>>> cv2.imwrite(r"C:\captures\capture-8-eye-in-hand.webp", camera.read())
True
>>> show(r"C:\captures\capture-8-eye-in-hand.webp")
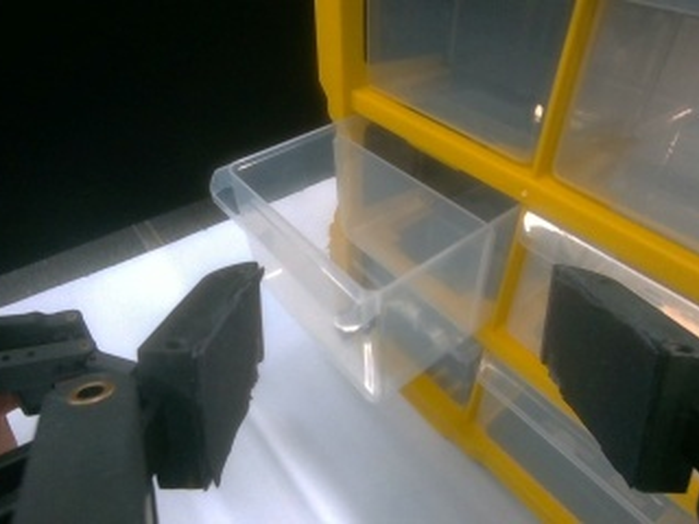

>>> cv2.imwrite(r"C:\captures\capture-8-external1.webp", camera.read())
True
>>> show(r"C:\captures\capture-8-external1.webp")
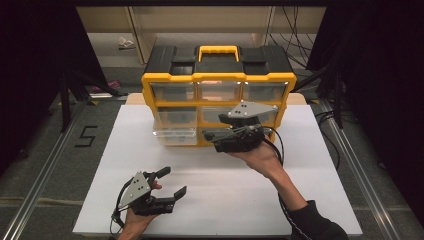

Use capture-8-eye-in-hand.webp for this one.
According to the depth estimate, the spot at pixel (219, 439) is 0.08 metres from the camera.
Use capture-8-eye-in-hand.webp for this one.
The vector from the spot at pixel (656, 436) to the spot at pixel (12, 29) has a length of 1.33 metres.
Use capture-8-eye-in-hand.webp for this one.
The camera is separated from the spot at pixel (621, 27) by 0.15 metres.
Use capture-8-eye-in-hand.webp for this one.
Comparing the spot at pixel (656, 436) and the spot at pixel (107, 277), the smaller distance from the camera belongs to the spot at pixel (656, 436).
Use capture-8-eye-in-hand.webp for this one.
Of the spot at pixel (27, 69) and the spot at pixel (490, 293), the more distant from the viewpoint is the spot at pixel (27, 69).
